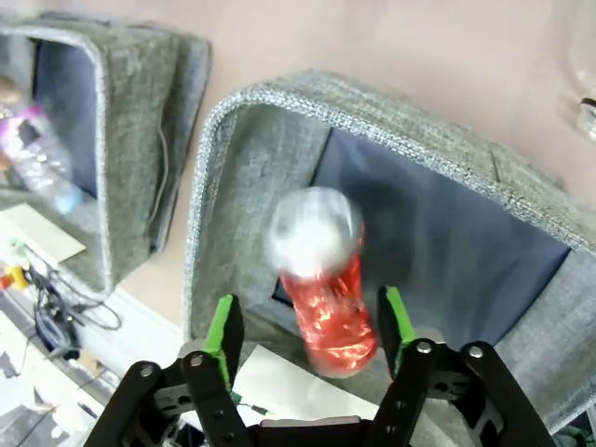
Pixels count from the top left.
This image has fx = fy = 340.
Find the distance between the spot at pixel 336,172 and the camera. In cm, please. Answer: 24.7 centimetres
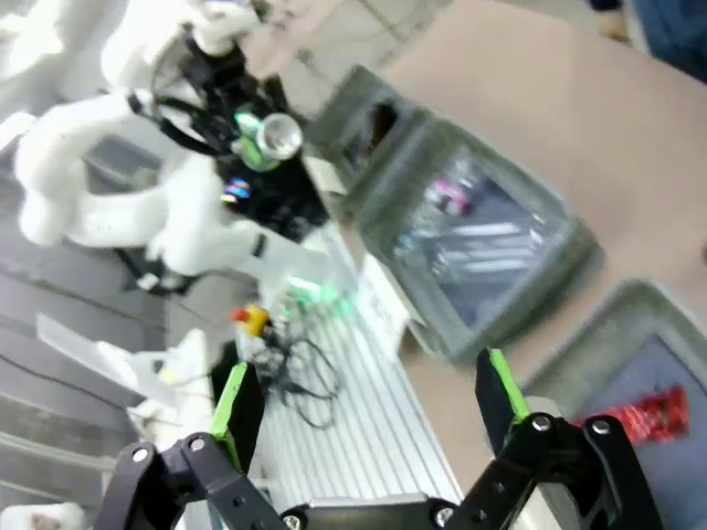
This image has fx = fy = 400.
Find the distance between the spot at pixel 301,255 and the camera. In cm, please. Answer: 93.4 centimetres
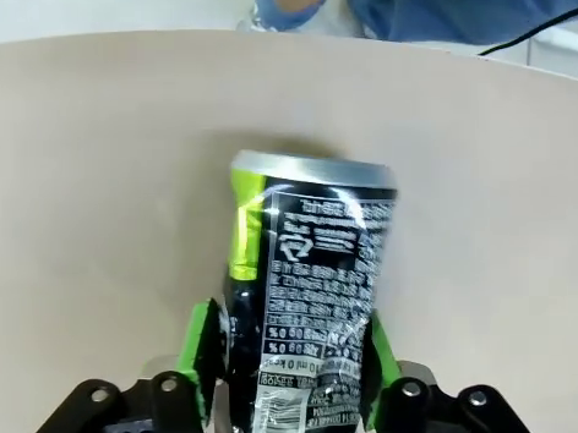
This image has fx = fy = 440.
Find the distance between the spot at pixel 211,310 and the camera. In cm, please. Answer: 14.1 centimetres
